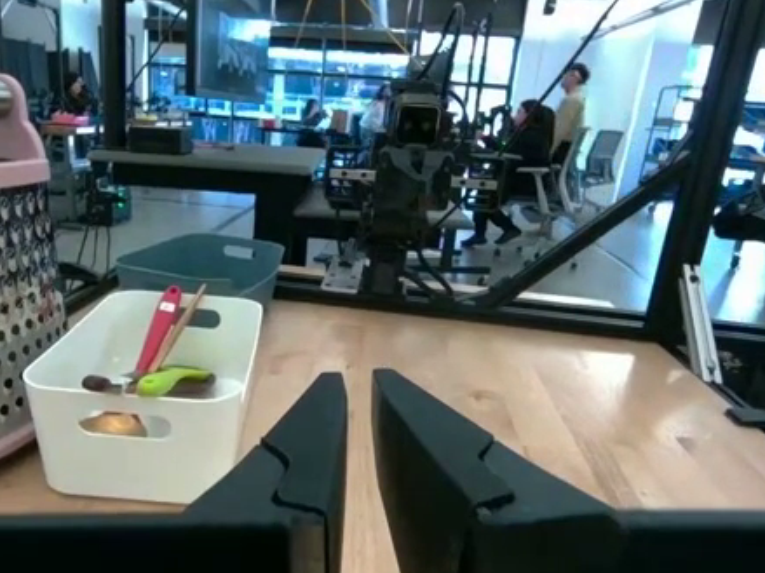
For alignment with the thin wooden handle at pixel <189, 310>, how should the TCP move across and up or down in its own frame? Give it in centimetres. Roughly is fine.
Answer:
left by 11 cm / down by 13 cm
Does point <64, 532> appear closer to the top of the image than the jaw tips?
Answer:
no
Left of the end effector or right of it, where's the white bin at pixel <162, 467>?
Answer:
left
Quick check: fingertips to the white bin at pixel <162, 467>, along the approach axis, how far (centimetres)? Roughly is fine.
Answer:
around 20 cm
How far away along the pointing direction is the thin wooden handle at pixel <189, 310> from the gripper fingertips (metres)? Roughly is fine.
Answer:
around 0.36 m
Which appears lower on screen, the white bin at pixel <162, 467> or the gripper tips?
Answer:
the white bin at pixel <162, 467>
